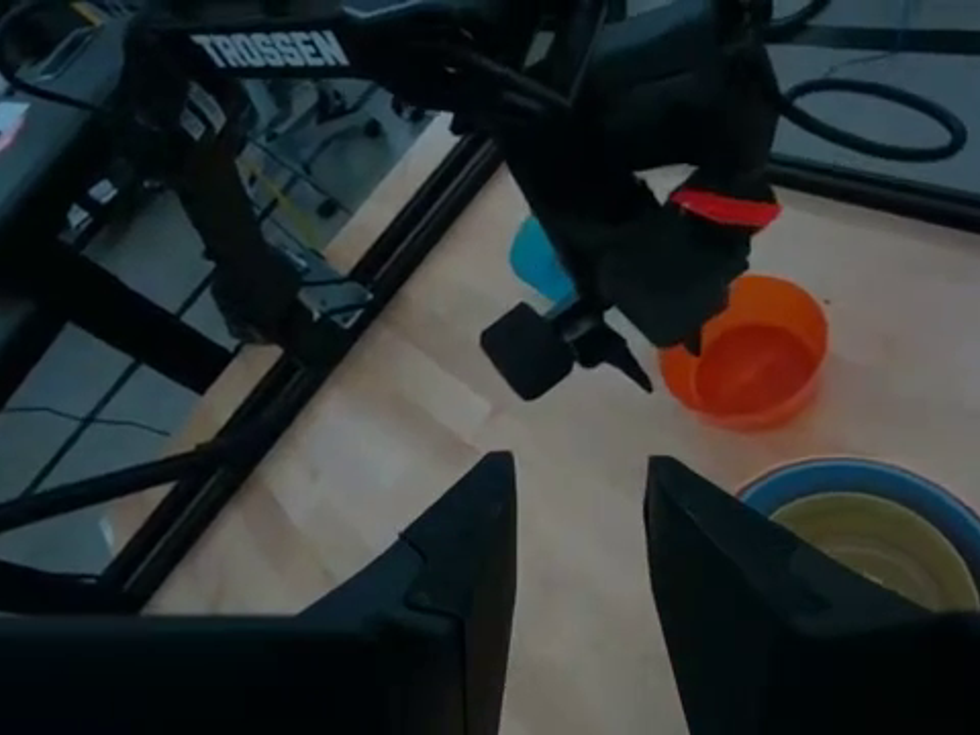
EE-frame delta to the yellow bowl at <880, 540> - right: 199 mm / down: 166 mm / forward: 222 mm
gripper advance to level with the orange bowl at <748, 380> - 375 mm
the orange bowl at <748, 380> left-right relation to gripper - right
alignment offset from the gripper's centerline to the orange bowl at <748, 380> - right: 169 mm / down: 129 mm
